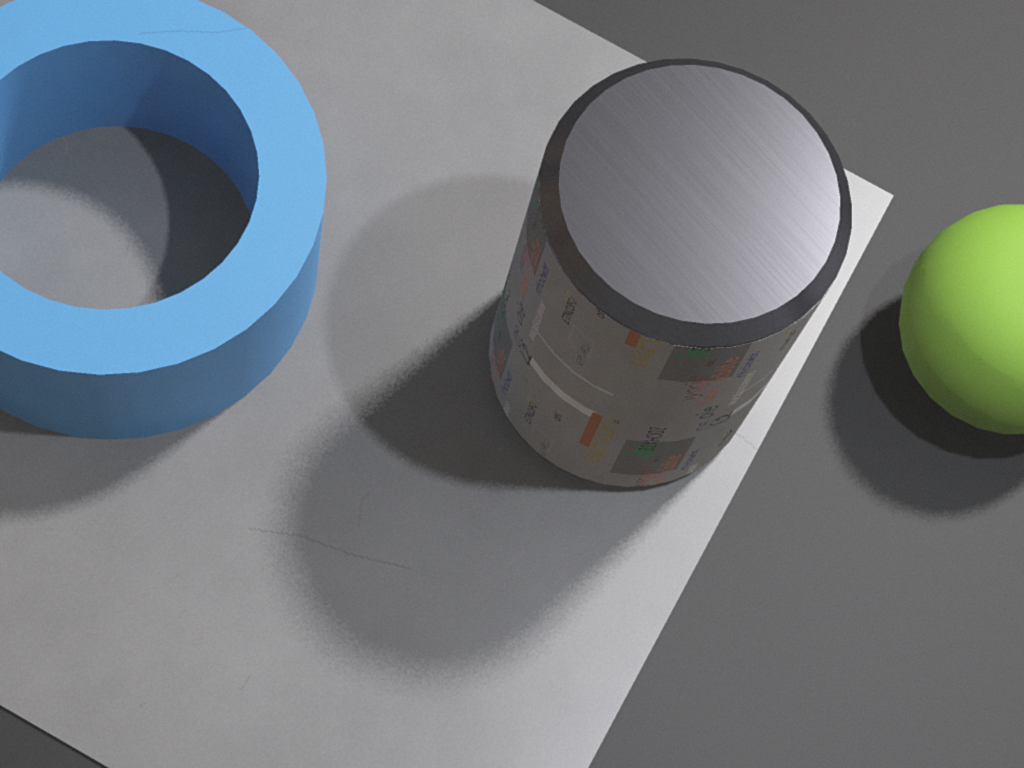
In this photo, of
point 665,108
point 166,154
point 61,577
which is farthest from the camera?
point 166,154

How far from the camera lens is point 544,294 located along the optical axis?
0.517 meters

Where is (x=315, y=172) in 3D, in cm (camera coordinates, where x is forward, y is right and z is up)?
(56.2, -5.1, 5.4)

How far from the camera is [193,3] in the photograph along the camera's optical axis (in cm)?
57.5

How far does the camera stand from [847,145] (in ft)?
2.101

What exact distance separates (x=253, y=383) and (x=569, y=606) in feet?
0.339

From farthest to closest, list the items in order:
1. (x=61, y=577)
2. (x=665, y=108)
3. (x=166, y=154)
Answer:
(x=166, y=154), (x=61, y=577), (x=665, y=108)

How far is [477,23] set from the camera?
63.8 centimetres

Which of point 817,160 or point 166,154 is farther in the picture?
point 166,154

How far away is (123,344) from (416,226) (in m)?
0.107

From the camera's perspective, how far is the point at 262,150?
562 mm

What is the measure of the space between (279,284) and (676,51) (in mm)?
161

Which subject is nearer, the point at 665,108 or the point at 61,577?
the point at 665,108

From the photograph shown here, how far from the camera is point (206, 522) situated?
0.575m

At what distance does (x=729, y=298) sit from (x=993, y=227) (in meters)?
0.116

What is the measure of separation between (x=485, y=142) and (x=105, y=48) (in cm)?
11.4

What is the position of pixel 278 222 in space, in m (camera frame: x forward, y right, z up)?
(0.555, -0.059, 0.041)

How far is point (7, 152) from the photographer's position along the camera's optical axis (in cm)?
59.4

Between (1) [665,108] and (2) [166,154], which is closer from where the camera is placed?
(1) [665,108]

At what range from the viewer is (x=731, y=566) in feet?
1.934

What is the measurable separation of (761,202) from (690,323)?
3.6 cm

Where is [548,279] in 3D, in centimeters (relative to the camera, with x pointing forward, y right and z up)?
(50.9, 0.9, 2.4)

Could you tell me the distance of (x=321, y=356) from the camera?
59.5 centimetres
